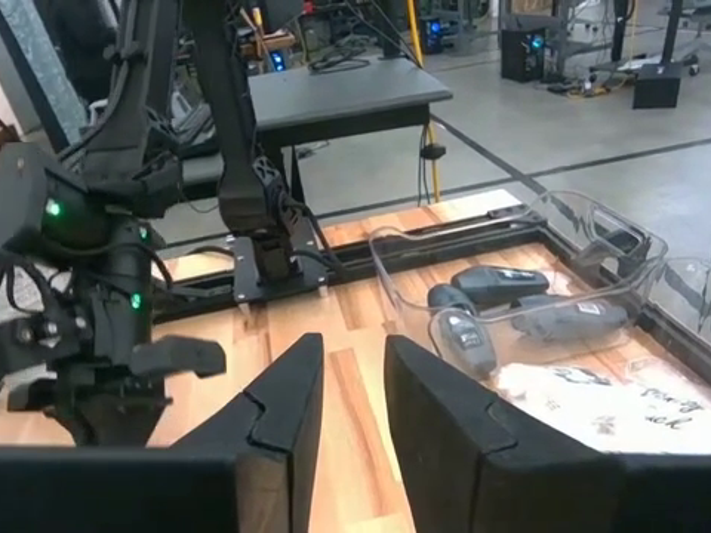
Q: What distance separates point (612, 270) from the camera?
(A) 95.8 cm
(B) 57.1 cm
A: (B) 57.1 cm
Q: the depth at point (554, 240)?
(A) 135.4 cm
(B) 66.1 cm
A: (B) 66.1 cm
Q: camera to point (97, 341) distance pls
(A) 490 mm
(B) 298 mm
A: (B) 298 mm
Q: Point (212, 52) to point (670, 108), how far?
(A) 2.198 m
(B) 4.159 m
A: (B) 4.159 m
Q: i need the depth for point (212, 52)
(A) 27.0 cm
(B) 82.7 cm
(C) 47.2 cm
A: (C) 47.2 cm
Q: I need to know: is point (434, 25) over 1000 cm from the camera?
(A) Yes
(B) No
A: (B) No
